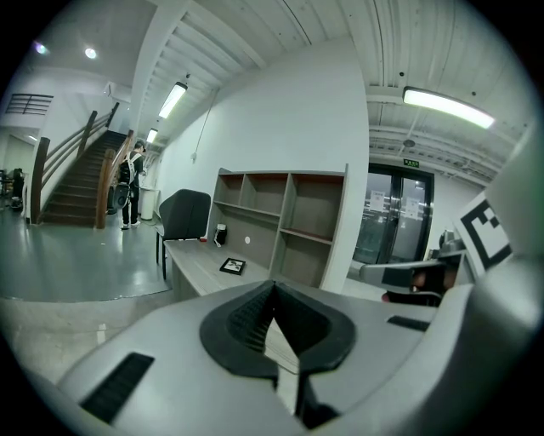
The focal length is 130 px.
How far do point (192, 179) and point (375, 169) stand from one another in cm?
379.1

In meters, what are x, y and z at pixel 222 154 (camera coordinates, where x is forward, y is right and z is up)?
(1.180, -0.496, 0.648)

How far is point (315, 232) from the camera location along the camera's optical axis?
0.640m

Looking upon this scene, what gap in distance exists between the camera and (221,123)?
4.191ft

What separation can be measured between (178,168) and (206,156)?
1074 mm

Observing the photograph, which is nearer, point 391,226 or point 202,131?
point 202,131

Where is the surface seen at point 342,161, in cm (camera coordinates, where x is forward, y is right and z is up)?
(57.7, 36.1, 29.2)

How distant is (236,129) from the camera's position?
1.085 meters

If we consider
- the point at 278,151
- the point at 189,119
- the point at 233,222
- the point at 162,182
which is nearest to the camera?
the point at 278,151

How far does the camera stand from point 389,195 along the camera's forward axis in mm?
2352

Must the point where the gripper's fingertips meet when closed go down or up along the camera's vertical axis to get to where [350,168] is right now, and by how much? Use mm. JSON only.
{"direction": "up", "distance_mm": 302}

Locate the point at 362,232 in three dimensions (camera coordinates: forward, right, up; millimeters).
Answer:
(2663, 2152, -319)

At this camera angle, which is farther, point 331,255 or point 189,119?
point 189,119

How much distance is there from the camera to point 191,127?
6.223 feet

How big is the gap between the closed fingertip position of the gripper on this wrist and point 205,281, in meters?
0.531

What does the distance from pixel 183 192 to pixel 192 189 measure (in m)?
0.837

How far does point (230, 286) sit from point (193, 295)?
0.670m

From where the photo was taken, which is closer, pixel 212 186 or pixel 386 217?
pixel 212 186

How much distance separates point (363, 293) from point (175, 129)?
5908 millimetres

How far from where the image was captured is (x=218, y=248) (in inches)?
35.48

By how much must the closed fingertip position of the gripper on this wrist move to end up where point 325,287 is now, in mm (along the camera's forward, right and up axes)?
(475, 272, -299)

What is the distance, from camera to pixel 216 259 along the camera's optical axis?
28.64 inches

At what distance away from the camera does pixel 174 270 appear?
2.475 feet

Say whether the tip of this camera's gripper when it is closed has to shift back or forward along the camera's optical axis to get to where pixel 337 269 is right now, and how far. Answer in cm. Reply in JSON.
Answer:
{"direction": "forward", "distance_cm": 45.4}

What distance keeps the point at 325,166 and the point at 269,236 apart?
0.513 m

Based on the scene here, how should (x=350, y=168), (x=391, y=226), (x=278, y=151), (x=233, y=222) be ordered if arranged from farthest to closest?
(x=391, y=226) > (x=233, y=222) > (x=278, y=151) > (x=350, y=168)

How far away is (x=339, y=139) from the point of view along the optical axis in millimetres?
581
